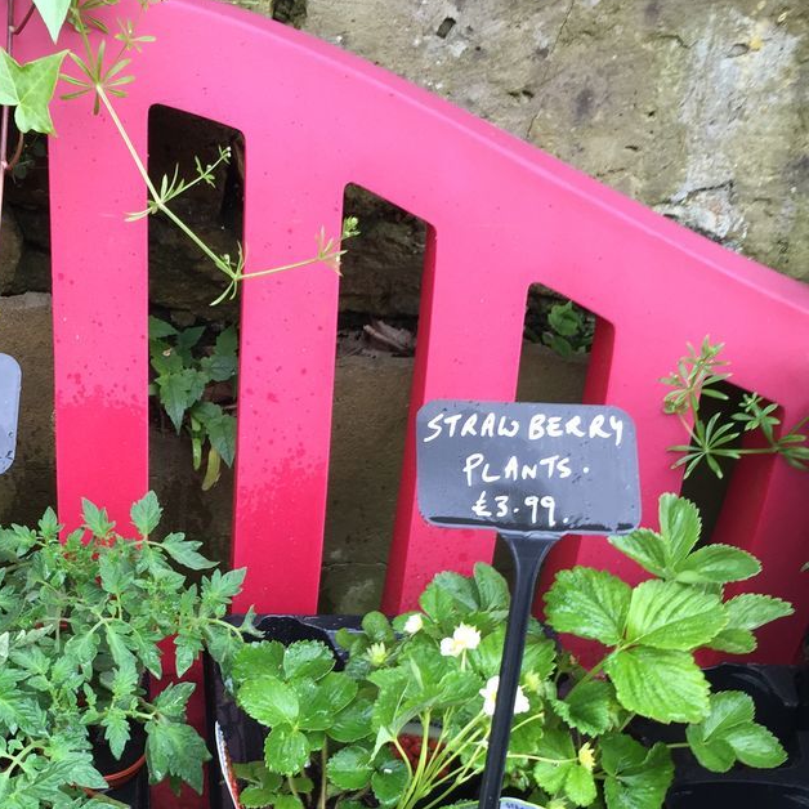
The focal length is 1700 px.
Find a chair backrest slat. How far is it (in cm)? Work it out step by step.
Position in the image: (284, 369)
Edges: (278, 607), (289, 112)
Apparent size = √((289 − 278)² + (607 − 112)²) = 495 px
Real size ≈ 30.9 cm
Depth = focal length × real size / apparent size = 1700 × 30.9 / 495 = 106.1 cm
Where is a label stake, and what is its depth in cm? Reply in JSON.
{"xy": [531, 519], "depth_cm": 79.1}
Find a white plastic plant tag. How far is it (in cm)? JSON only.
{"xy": [231, 781], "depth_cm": 100.4}
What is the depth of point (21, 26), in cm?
96.7
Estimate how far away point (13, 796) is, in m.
0.86
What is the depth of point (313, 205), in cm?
101.6
